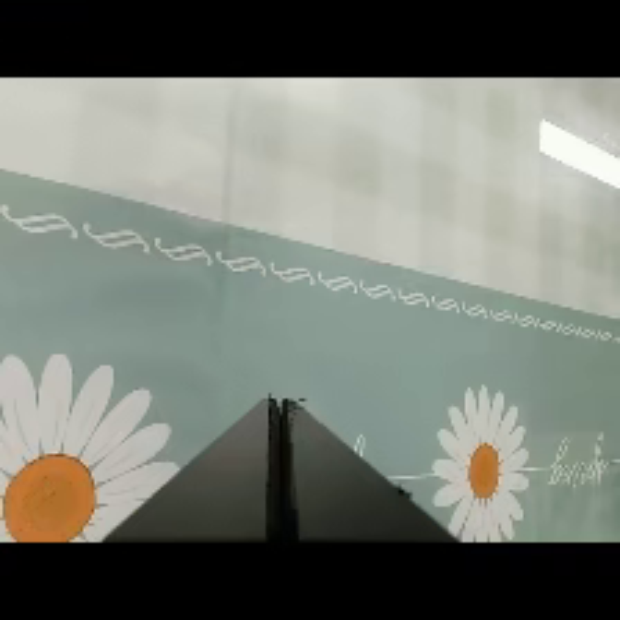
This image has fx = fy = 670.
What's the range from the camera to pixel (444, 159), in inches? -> 18.3
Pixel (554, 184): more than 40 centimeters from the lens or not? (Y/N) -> Y
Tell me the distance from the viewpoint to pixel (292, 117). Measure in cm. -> 37.2
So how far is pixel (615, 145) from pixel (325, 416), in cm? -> 47.2
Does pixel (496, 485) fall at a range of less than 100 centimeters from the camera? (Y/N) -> Y
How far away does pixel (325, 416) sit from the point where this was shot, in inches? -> 14.9
